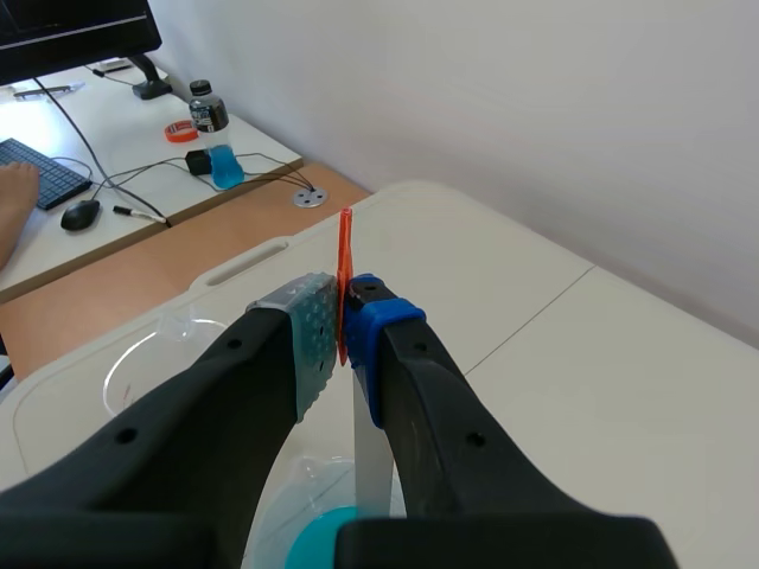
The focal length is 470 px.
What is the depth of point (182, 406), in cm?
6.9
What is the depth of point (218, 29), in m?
1.150
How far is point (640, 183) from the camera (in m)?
0.543
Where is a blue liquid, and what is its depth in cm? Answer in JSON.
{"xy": [228, 174], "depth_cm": 102.4}
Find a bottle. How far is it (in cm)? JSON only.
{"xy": [206, 106], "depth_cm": 90.6}
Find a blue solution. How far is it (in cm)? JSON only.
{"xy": [312, 551], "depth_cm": 27.8}
